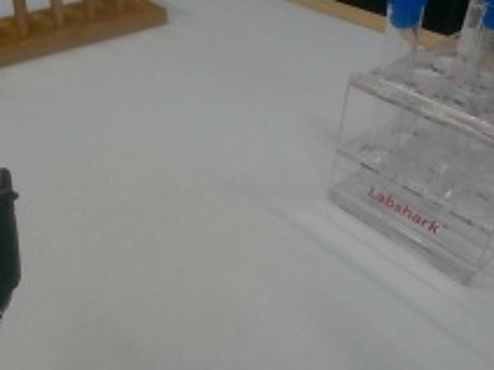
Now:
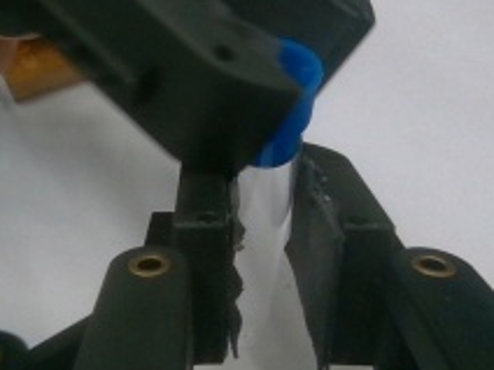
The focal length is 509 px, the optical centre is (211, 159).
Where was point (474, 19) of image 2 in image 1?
[277, 29]
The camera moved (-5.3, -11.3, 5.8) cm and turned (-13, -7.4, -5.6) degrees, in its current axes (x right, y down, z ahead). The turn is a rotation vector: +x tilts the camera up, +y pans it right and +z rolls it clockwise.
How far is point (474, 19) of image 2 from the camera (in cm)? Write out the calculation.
Same point in image 1: (277, 29)
Lens distortion: small
Without the rotation = (277, 29) rotated by (13, 7.4, 5.6) degrees = (375, -98)
Parallax in y = -98 - 19 = -117 px
Pixels from centre = -98 - 159 = -257 px
Depth = (focal length × move down - pixels from centre × move ahead) / parallax = (509 × (-11.3) - (-257) × 5.8) / (-117) = (-5751.7 - (-1490.6)) / (-117) = -4261.1 / (-117) = 36.4 cm
